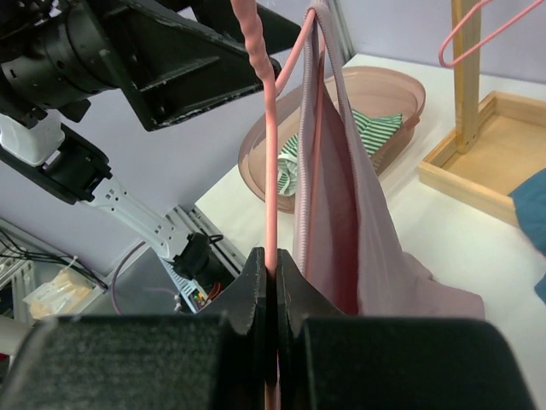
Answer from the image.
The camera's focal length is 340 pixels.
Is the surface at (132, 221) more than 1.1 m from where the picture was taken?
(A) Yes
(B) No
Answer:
B
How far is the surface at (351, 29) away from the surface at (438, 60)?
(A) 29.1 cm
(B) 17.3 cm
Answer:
A
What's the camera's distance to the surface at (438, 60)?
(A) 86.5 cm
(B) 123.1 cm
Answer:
A
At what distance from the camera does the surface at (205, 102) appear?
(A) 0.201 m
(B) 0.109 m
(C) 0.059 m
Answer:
A
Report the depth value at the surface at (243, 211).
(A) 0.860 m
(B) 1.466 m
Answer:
A
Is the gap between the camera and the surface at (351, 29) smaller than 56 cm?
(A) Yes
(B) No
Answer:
B
